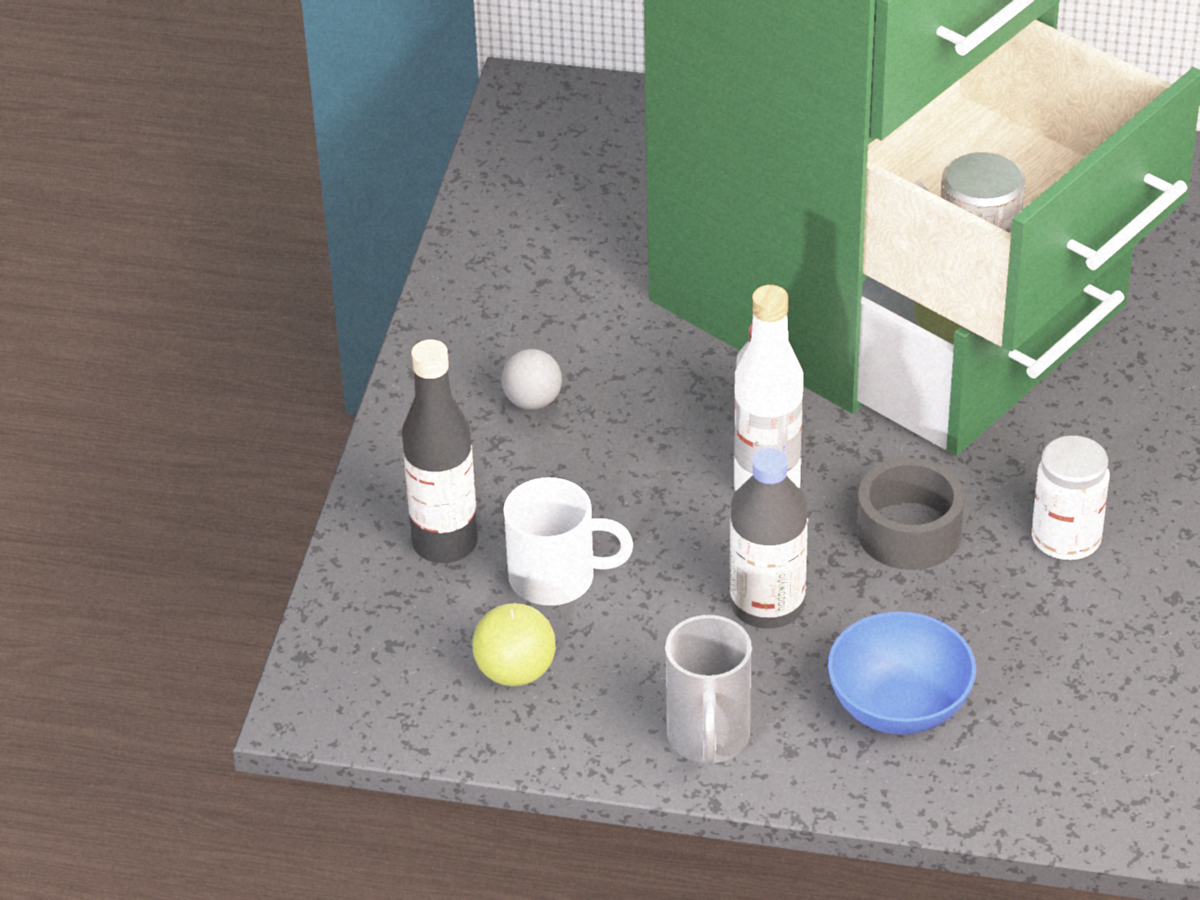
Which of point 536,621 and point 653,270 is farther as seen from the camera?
point 653,270

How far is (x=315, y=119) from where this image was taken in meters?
3.929

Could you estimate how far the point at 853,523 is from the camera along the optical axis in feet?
9.675

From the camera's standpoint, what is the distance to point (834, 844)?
270.1cm

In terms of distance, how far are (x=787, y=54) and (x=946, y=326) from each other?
358 mm

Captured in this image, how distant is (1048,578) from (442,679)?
1.799 ft

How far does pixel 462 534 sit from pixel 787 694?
33.3cm

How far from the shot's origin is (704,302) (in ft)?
10.218

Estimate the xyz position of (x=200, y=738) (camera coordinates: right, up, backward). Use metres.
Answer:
(-0.478, -0.345, -3.878)

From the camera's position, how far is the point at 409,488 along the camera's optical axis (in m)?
2.881

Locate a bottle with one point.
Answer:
(438, 463)

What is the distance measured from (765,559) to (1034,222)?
369 mm

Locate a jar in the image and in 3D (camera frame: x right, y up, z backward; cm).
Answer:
(1070, 497), at (41.3, -4.2, -284.9)

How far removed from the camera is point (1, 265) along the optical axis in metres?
4.507

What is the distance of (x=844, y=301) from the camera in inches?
116.79

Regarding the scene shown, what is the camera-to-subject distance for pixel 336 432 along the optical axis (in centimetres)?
425.1

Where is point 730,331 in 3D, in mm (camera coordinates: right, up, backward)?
(125, 114, -3112)

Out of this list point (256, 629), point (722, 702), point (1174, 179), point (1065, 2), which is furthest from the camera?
point (256, 629)

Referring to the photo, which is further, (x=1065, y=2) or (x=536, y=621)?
(x=1065, y=2)
